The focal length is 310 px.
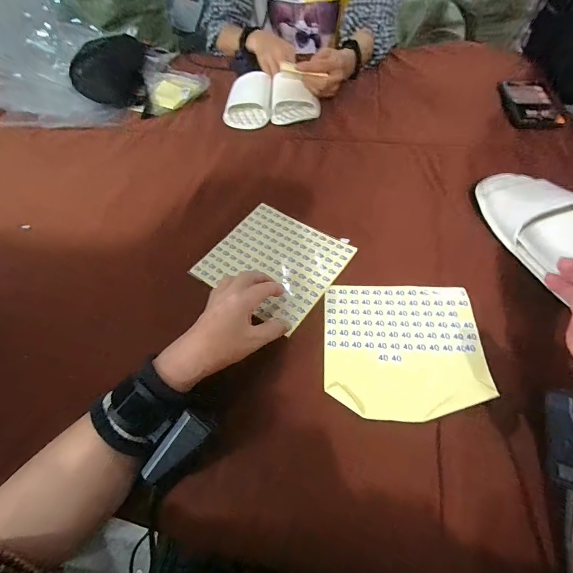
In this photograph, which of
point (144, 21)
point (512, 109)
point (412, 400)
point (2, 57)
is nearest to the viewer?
point (412, 400)

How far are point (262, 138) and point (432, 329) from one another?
0.458 meters

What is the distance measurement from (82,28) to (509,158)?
108.1cm

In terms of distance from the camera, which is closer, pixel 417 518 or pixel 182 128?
pixel 417 518

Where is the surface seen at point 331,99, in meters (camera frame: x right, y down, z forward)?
(0.091, -0.377, 0.620)

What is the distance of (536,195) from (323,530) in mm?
458

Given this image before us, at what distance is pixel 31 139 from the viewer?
62.7cm

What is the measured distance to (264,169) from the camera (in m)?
0.542

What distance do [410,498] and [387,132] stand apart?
0.577 m

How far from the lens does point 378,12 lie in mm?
686

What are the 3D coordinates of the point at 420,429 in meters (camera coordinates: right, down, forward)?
(0.129, 0.138, 0.296)

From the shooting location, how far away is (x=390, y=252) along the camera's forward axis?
0.429 m

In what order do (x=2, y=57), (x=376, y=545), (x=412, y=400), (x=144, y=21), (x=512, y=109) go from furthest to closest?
1. (x=144, y=21)
2. (x=2, y=57)
3. (x=512, y=109)
4. (x=412, y=400)
5. (x=376, y=545)

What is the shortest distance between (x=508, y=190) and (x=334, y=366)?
34.1 centimetres

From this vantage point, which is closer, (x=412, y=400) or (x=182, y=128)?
(x=412, y=400)

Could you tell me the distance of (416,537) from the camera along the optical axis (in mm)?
259

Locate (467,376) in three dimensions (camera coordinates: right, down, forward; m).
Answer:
(0.185, 0.092, 0.314)

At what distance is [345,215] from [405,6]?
5.061ft

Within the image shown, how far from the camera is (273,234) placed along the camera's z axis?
44.4 centimetres

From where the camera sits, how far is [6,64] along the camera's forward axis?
671mm

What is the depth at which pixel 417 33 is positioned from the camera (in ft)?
4.885

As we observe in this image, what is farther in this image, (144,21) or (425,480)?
(144,21)

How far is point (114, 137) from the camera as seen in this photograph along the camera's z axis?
61.7cm
